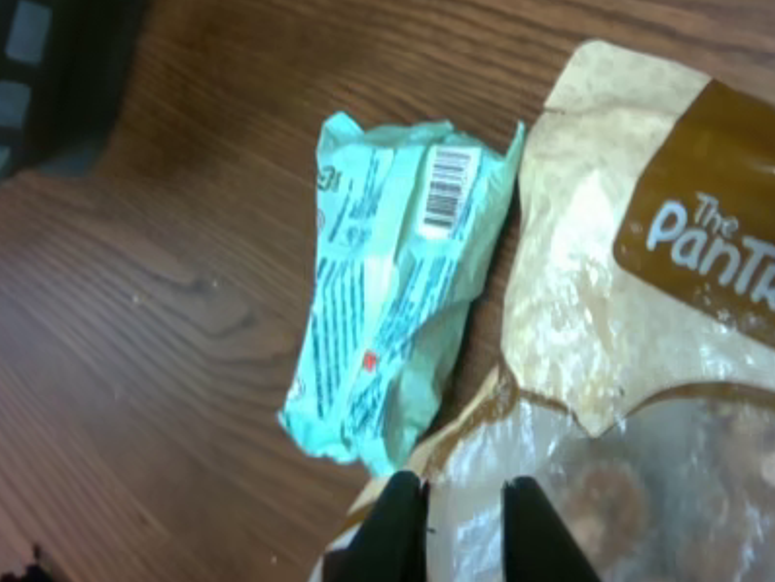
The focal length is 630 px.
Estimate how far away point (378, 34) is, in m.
0.250
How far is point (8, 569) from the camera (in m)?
0.373
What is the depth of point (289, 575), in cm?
26.6
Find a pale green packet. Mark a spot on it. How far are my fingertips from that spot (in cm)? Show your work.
Where the fingertips would meet: at (481, 507), depth ≈ 9.5 cm
Pale green packet: at (413, 183), depth ≈ 19.8 cm
Ahead = object depth - fingertip depth = 19.8 - 9.5 = 10.3 cm
Right of the fingertips ≈ -2.2 cm
Down from the fingertips ≈ -6.4 cm
Distance = sqrt(ahead^2 + right^2 + down^2) = sqrt(10.3^2 + (-2.2)^2 + (-6.4)^2) = 12.3 cm
